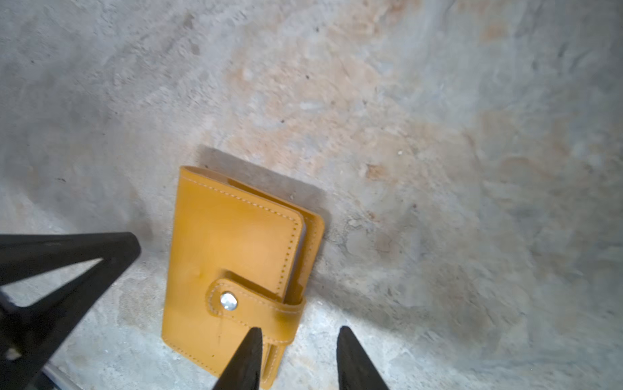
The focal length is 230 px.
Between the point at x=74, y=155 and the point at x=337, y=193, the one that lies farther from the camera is the point at x=74, y=155.
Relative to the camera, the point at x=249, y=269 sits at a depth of 109 mm.
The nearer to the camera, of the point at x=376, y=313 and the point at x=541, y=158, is the point at x=541, y=158.
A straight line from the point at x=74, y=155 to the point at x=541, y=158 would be 280 mm long.
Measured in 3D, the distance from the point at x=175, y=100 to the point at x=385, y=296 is 157 mm.
